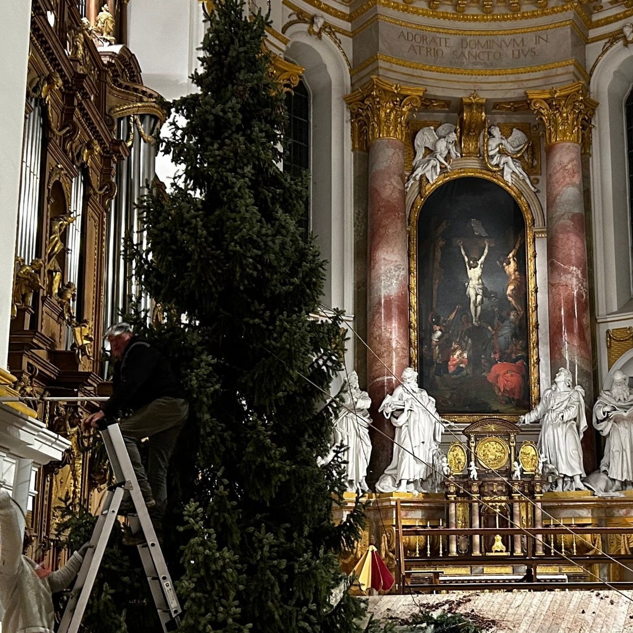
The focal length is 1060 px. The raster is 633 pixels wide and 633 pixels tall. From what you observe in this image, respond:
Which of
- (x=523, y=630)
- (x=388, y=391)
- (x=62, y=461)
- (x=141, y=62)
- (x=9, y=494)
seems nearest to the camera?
(x=9, y=494)

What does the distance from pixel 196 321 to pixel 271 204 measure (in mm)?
722

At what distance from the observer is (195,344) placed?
16.9ft

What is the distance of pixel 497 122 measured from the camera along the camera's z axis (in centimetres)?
2224

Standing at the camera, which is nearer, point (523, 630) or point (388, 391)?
point (523, 630)

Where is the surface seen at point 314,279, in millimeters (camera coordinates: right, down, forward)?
(-9, -193, 5514)

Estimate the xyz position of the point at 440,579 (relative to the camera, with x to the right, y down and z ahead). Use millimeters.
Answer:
(1748, 3704, 14854)

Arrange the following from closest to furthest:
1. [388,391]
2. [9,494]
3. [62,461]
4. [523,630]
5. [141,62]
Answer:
[9,494], [523,630], [62,461], [141,62], [388,391]

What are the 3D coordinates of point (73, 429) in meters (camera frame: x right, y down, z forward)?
(-2.28, 1.06, 9.99)

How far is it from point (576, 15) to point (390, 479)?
10.1 m

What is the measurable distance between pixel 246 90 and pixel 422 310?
15.6 metres

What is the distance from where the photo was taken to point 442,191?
2173 centimetres

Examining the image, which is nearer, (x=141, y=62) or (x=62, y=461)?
(x=62, y=461)

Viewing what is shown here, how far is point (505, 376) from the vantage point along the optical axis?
67.5 ft

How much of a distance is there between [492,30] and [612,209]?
444 centimetres

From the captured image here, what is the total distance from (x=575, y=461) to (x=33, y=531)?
11.9 metres

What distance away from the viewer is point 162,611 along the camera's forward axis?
15.0ft

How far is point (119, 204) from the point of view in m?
12.7

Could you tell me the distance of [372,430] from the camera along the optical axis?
1940 cm

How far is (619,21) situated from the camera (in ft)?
70.6

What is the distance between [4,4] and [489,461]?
14.5 metres

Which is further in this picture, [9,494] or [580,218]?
[580,218]

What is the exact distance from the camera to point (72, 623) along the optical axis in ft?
13.9
